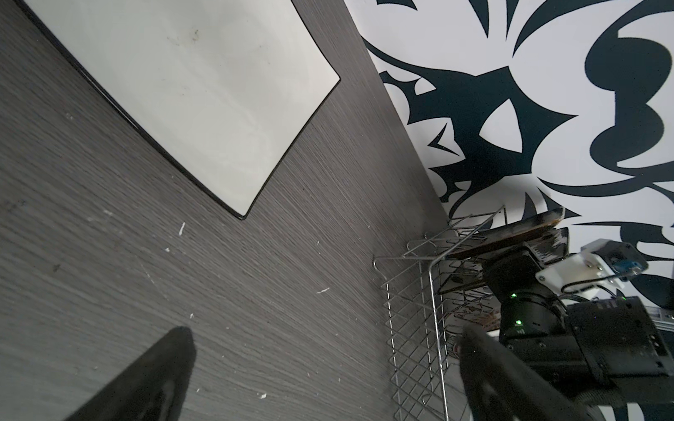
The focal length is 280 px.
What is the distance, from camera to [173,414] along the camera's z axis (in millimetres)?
89

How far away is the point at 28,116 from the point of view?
0.507ft

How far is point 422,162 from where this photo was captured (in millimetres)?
642

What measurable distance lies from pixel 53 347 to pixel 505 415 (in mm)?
236

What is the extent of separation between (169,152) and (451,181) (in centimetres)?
60.3

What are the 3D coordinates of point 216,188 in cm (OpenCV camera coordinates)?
(-10.0, -1.8, 22.5)

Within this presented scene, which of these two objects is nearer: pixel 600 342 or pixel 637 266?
pixel 600 342

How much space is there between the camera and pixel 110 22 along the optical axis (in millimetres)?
174

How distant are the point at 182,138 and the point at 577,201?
2.325 ft

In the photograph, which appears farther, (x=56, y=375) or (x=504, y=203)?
(x=504, y=203)

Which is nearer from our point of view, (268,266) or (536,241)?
(268,266)

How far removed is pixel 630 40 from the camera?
1.168ft

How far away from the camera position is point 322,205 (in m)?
0.355

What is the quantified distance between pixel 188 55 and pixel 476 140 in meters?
0.519

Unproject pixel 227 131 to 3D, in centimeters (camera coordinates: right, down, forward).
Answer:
(-9.8, -6.7, 24.1)

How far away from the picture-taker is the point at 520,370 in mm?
79

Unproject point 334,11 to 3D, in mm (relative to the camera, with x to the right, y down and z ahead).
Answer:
(-4, -266, 376)

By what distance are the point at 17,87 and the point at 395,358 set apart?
53.2 centimetres

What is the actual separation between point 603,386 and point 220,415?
1.082ft

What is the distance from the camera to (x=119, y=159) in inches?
7.50

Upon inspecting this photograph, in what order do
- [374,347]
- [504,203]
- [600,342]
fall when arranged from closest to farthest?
1. [600,342]
2. [374,347]
3. [504,203]

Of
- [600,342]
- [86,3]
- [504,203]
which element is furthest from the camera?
[504,203]

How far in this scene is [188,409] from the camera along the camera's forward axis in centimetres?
23.2
